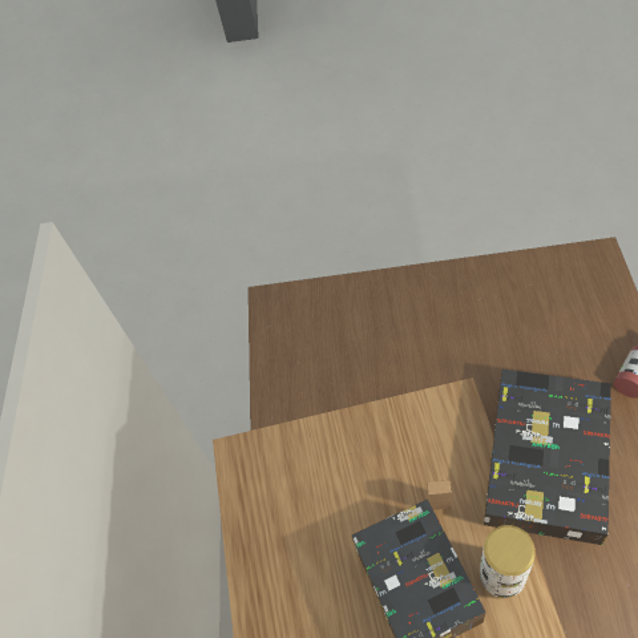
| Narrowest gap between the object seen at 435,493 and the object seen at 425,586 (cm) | 0.6 |
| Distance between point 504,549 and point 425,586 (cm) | 12.1 |
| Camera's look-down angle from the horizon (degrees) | 54 |
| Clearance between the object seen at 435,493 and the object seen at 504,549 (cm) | 8.8 |
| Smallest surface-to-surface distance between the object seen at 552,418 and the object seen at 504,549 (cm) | 3.4 |
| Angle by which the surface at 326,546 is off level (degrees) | 0 |
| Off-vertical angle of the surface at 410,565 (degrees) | 90 |
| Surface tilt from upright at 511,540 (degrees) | 90 |
